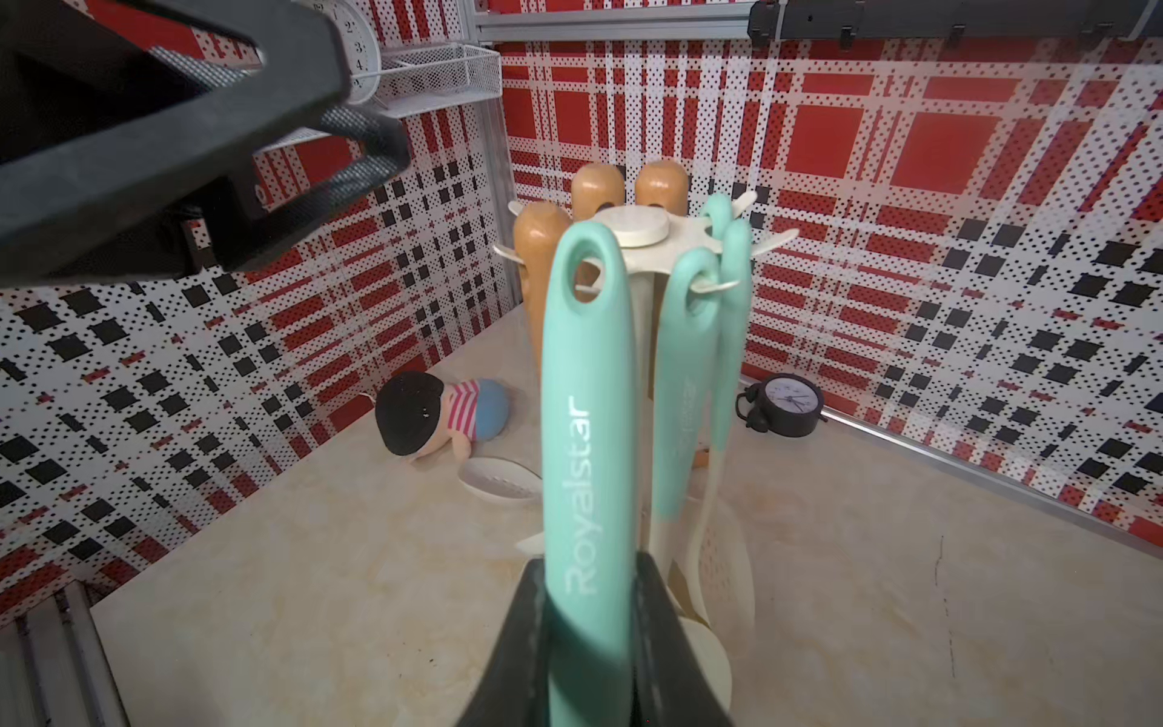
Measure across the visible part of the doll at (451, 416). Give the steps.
Physical span ≈ 17.3 cm
Edges: (376, 415), (506, 418)
Apparent span = sqrt((506 - 376)^2 + (418 - 415)^2) = 130 px
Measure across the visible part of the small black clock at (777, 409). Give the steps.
Physical span ≈ 8.8 cm
Edges: (774, 432), (784, 374)
Apparent span = sqrt((784 - 774)^2 + (432 - 374)^2) = 59 px
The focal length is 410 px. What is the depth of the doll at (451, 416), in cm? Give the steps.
Distance from the camera = focal length * physical span / apparent span = 410 * 17.3 / 130 = 54.6 cm
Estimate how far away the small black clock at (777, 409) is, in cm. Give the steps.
Distance from the camera = focal length * physical span / apparent span = 410 * 8.8 / 59 = 61.2 cm
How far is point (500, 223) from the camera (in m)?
0.814
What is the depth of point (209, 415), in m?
0.533
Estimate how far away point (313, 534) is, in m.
0.509
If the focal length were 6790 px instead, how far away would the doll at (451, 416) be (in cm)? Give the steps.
Distance from the camera = focal length * physical span / apparent span = 6790 * 17.3 / 130 = 903.6 cm
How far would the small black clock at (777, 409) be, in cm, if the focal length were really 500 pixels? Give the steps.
Distance from the camera = focal length * physical span / apparent span = 500 * 8.8 / 59 = 74.6 cm
